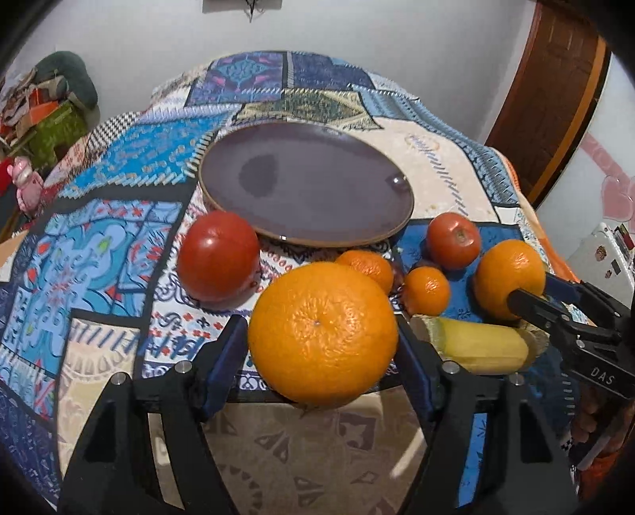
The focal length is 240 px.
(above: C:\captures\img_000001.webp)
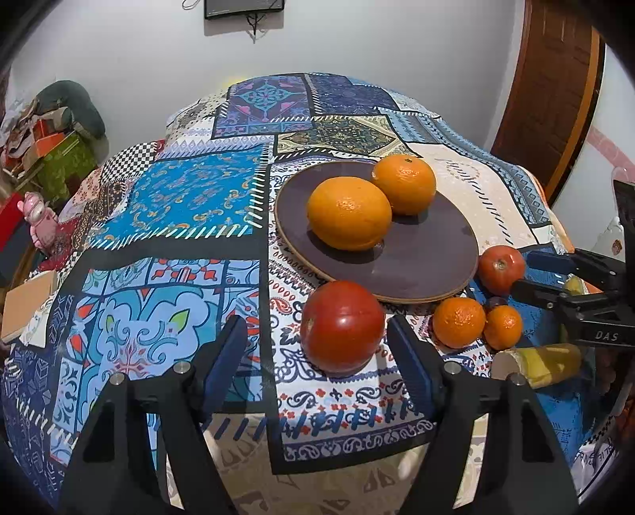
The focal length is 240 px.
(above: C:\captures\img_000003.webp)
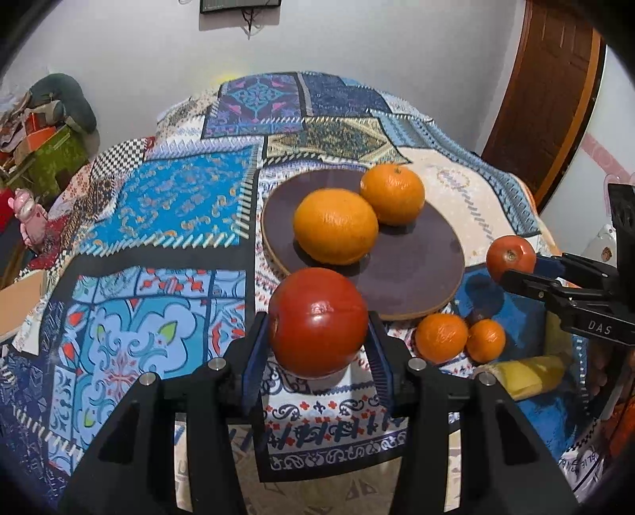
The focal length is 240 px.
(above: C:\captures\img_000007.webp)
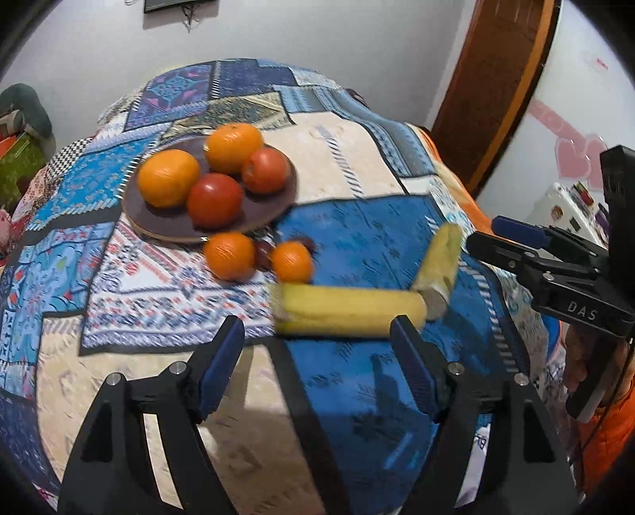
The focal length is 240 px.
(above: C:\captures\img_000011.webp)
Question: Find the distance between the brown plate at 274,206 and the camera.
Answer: 22.1 cm

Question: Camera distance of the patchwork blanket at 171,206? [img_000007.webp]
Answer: 22.7 cm

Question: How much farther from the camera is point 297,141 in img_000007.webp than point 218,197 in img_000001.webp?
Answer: 22.7 cm

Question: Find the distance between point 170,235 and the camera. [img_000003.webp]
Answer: 19.7 cm

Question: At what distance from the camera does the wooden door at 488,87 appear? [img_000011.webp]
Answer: 119.0 cm

